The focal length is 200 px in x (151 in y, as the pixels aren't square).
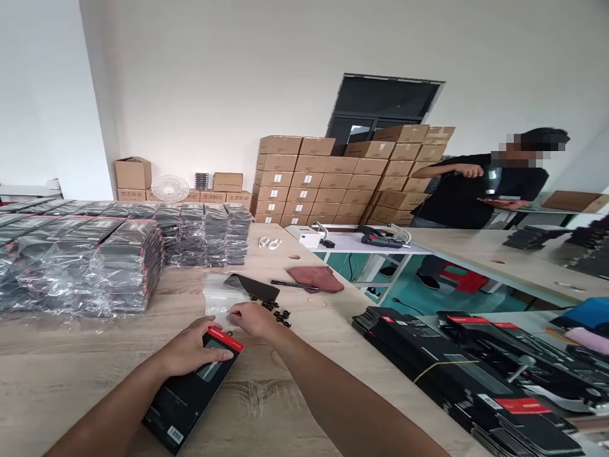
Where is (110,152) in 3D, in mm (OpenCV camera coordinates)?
(-1854, -1042, 1456)

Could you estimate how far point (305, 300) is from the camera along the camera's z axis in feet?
2.125

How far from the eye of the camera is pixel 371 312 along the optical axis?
57.3cm

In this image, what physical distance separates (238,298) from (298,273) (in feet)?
0.894

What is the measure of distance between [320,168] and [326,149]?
26.3 centimetres

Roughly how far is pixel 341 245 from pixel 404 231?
18.56 inches

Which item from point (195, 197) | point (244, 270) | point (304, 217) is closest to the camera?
point (244, 270)

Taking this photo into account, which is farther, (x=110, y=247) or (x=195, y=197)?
(x=195, y=197)

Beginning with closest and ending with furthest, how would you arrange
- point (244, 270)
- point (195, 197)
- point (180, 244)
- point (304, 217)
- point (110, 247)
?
point (110, 247) < point (180, 244) < point (244, 270) < point (195, 197) < point (304, 217)

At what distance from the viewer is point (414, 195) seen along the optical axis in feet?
9.935

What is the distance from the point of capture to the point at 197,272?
2.041 feet

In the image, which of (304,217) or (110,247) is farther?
(304,217)

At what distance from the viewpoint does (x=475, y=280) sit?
9.154 feet

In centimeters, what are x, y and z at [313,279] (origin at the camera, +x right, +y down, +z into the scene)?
(2.1, 22.6, 76.3)

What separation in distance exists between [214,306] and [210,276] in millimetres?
157

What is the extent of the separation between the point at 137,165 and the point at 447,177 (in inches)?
104.90

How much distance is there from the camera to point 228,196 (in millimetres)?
2325

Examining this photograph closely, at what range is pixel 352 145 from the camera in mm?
3044

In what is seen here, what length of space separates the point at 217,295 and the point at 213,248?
0.207 m

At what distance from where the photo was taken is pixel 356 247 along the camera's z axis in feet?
4.283

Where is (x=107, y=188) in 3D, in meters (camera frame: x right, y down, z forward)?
(-1.993, -0.574, 1.534)

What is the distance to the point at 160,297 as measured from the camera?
469mm
